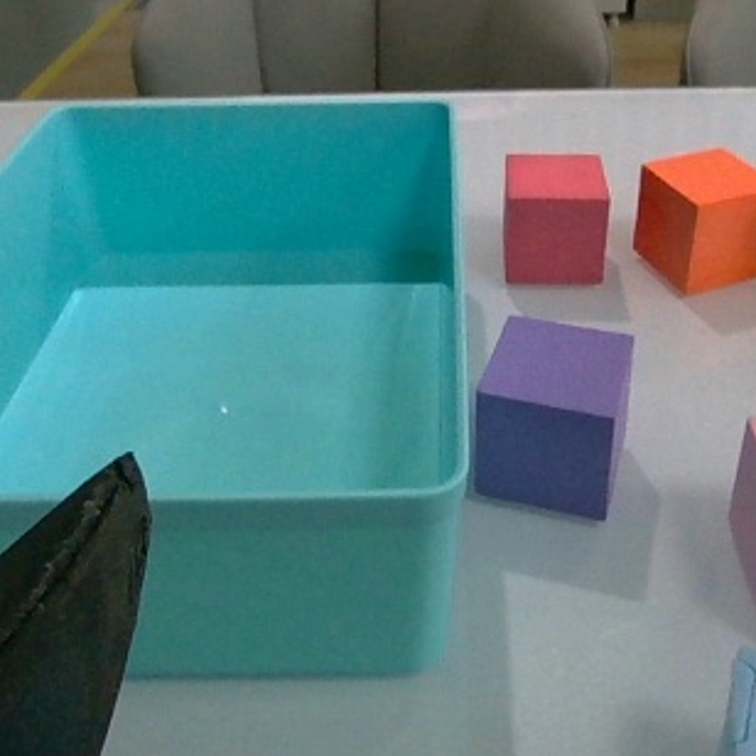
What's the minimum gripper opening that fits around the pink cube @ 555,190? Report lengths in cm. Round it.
Approximately 6 cm.
